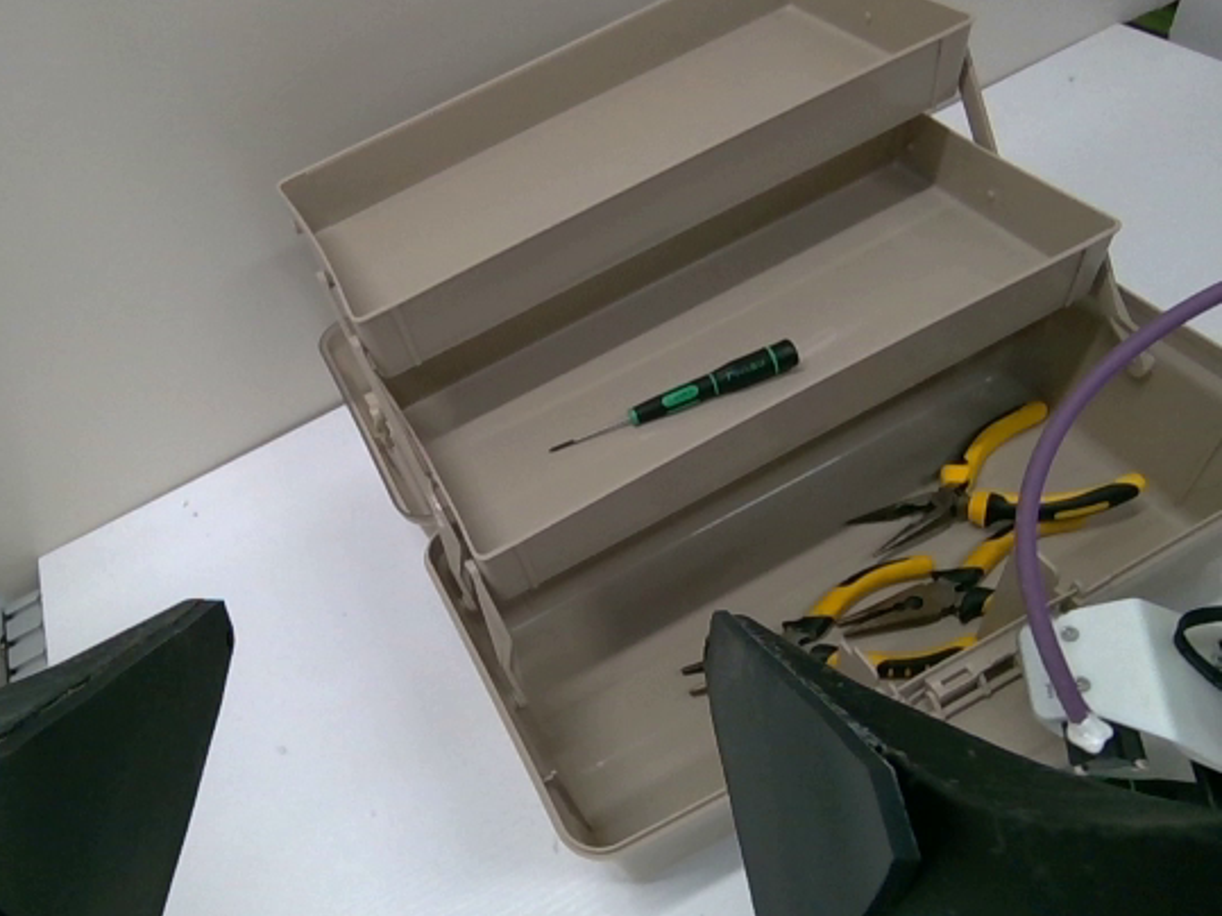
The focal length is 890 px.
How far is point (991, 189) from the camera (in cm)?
51.8
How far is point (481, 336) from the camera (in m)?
0.534
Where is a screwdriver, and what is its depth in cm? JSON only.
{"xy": [776, 359], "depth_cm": 49.0}
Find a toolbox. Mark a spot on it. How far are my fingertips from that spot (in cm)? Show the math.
Where the fingertips would meet: pixel (460, 627), depth ≈ 14.9 cm
Toolbox: pixel (715, 180), depth ≈ 47.9 cm
Forward = object depth - fingertip depth = 47.9 - 14.9 = 33.0 cm
Right of the fingertips ≈ 12.4 cm
Down from the fingertips ≈ -20.4 cm
Straight-line distance = √(forward² + right² + down²) = √(33.0² + 12.4² + (-20.4)²) = 40.7 cm
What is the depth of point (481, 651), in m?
0.471
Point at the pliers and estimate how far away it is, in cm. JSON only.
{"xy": [957, 502], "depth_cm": 55.0}
